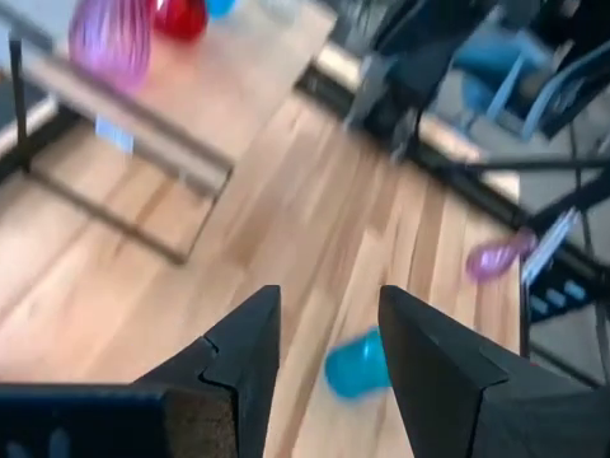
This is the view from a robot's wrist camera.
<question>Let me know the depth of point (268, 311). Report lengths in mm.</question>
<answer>87</answer>
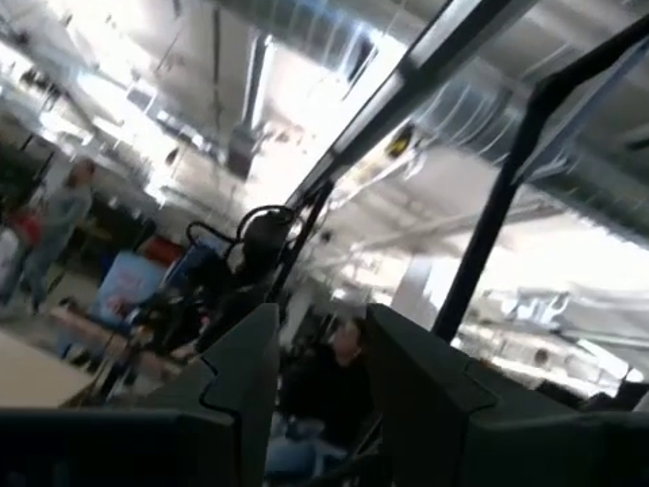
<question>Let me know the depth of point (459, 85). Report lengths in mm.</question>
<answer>2419</answer>
